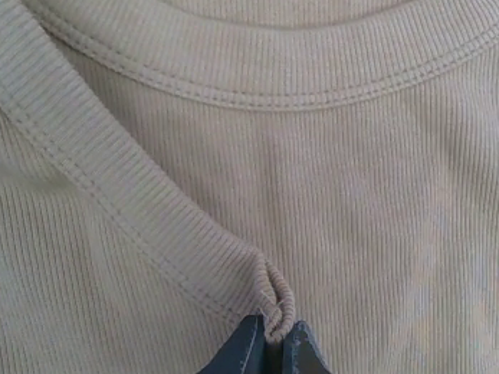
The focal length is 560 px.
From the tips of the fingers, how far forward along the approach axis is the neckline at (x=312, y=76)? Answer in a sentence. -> Along the gripper's pointing direction, the neckline at (x=312, y=76) lies ahead of the fingertips by 7.0 cm.
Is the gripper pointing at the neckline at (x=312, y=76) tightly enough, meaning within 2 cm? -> no
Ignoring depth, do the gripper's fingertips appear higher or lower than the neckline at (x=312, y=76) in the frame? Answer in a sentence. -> The gripper's fingertips are lower in the frame.
